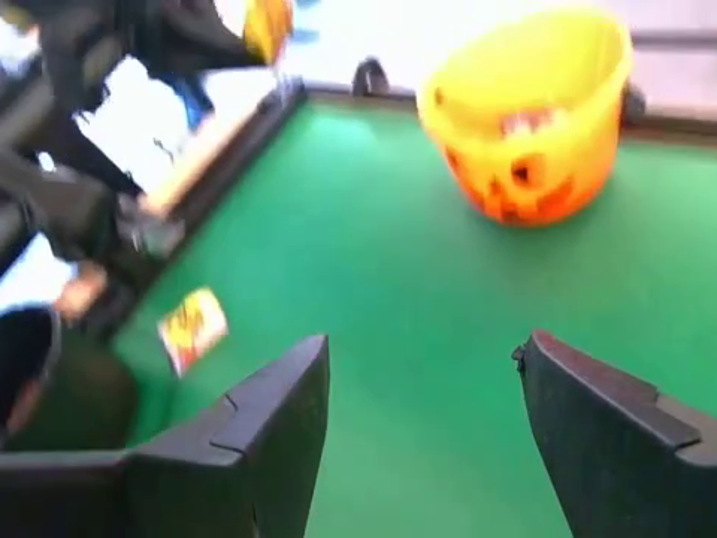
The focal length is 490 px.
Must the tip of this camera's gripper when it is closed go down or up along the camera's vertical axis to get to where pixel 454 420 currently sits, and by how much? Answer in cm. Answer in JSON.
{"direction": "down", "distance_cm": 10.9}

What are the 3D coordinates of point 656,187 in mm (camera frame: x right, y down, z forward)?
(282, -77, 440)

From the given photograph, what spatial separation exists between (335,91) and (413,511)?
0.59 metres

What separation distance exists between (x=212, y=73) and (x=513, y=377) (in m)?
0.33

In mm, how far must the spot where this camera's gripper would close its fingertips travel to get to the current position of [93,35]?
286

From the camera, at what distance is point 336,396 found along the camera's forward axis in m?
0.46

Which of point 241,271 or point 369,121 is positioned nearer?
point 241,271

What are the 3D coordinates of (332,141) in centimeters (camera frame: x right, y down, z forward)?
(-3.6, -18.1, 69.1)

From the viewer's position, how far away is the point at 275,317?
1.802 feet

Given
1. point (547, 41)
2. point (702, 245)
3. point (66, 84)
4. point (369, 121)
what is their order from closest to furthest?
point (66, 84) → point (702, 245) → point (547, 41) → point (369, 121)

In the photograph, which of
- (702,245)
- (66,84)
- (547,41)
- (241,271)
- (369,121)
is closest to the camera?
(66,84)

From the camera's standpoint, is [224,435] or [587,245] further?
[587,245]

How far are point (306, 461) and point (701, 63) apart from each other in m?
2.07

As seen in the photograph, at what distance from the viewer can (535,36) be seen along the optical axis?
0.46m

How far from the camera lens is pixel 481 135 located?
1.717 ft

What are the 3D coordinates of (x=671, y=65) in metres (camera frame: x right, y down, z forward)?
(1.115, -0.728, 1.650)

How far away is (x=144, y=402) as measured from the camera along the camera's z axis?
0.56 m

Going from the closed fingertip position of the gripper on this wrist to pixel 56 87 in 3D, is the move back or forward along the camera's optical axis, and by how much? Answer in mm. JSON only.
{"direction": "forward", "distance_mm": 172}

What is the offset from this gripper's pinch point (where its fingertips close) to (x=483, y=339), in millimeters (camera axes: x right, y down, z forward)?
(96, 45, 323)

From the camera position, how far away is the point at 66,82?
27.9cm

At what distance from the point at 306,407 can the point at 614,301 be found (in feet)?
1.29

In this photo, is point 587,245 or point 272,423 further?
point 587,245

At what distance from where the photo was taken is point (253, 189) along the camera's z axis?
27.75 inches

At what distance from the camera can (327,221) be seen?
602 millimetres

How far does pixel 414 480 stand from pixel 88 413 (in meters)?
0.32

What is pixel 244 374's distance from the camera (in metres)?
0.52

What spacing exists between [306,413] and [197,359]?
52.1 centimetres
